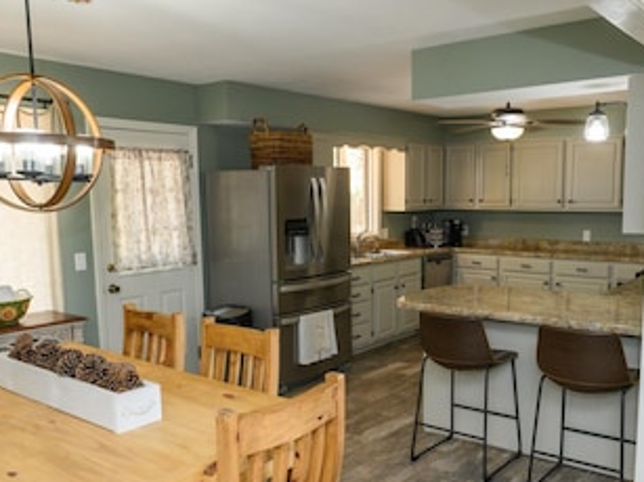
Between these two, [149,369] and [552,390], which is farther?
[552,390]

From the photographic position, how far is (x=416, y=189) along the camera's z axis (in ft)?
22.6

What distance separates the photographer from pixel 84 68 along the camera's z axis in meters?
4.37

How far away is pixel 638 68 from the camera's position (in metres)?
2.91

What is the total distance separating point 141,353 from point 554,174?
16.1 ft

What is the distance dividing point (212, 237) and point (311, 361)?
1.27 meters

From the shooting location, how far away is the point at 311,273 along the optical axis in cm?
488

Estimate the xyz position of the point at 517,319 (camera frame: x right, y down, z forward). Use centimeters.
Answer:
(101, 41, 307)

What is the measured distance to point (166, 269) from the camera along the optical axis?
15.9 ft

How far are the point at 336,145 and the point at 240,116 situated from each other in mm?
1318

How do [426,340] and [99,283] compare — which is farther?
[99,283]

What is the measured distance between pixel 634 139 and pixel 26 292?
11.4ft

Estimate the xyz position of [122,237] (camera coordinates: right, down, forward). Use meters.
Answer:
(-1.42, -0.01, 4.60)

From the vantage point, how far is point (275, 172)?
15.1 feet

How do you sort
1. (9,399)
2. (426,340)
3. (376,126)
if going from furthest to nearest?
(376,126), (426,340), (9,399)

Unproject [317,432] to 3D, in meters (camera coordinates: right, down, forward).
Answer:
(-0.01, 0.53, 1.66)

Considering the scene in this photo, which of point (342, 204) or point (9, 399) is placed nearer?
point (9, 399)

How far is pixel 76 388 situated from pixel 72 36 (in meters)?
2.26

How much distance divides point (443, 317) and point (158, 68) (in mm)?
2677

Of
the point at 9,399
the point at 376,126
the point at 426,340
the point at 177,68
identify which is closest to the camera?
the point at 9,399

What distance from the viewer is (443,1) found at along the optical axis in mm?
2821

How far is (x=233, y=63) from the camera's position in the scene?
13.9ft

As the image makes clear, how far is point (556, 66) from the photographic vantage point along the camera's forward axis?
320cm
